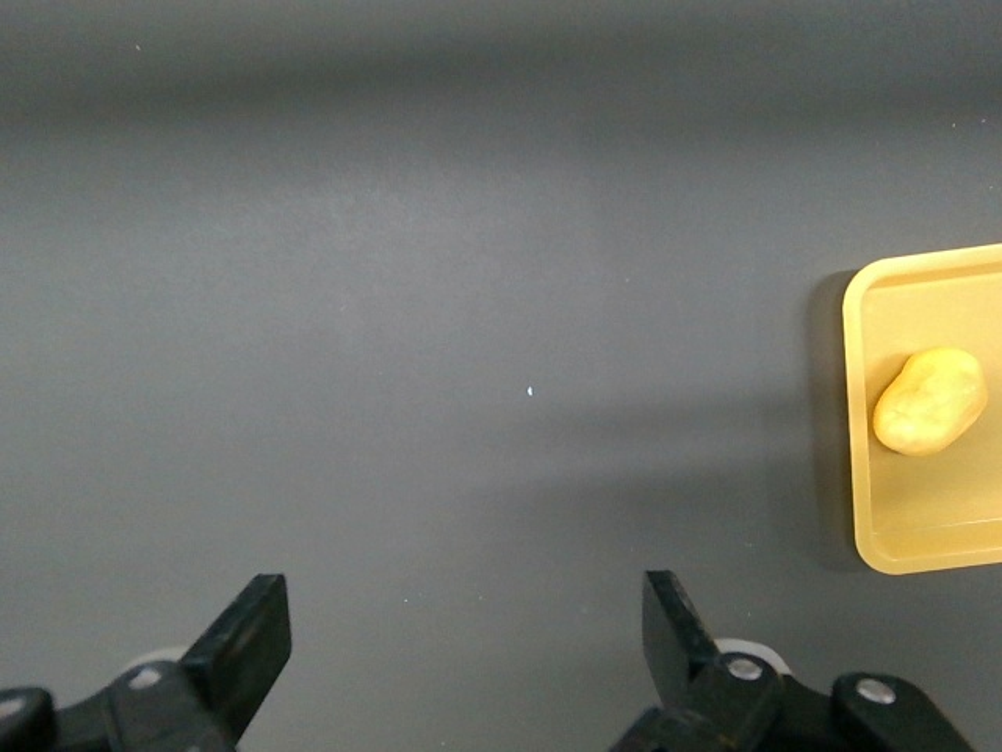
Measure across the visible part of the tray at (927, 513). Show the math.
Real size ≈ 26.5 cm
Edges: (922, 254), (922, 571)
Size in pixels = 571 - 254 = 317 px
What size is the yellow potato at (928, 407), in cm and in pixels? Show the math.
Real size ≈ 9.2 cm
Edges: (896, 451), (968, 354)
Size in pixels = sqrt((968 - 896)^2 + (451 - 354)^2) = 121 px
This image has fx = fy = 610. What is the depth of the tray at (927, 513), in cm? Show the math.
Depth = focal length * real size / size in pixels = 610 * 26.5 / 317 = 51.0 cm
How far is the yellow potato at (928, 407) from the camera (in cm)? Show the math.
Depth = focal length * real size / size in pixels = 610 * 9.2 / 121 = 46.4 cm
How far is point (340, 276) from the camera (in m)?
0.51
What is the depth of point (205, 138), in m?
0.49
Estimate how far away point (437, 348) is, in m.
0.51
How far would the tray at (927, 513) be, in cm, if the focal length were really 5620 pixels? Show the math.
Depth = focal length * real size / size in pixels = 5620 * 26.5 / 317 = 469.8 cm
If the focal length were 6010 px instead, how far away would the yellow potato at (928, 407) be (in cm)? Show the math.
Depth = focal length * real size / size in pixels = 6010 * 9.2 / 121 = 457.0 cm
